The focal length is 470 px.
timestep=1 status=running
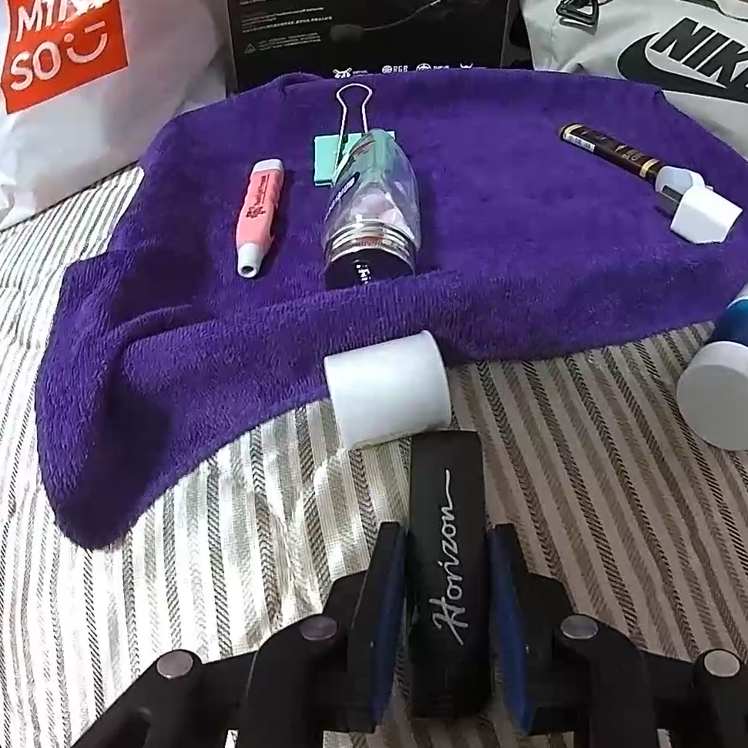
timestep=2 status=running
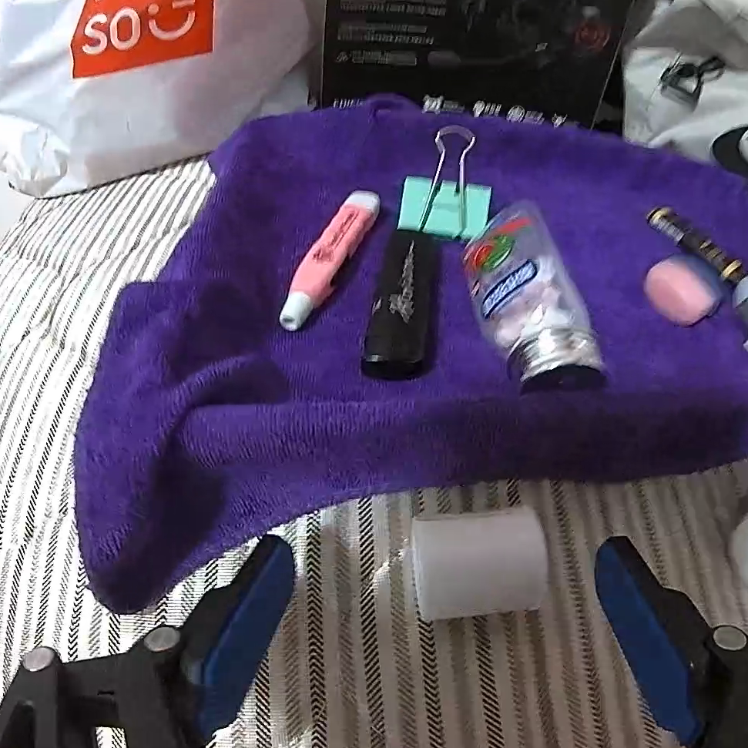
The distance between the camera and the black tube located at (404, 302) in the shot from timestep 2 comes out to 17.1 centimeters.
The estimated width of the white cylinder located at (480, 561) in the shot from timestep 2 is 3.6 centimeters.
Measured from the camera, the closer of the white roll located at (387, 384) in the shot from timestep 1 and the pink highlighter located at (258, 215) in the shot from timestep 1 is the white roll.
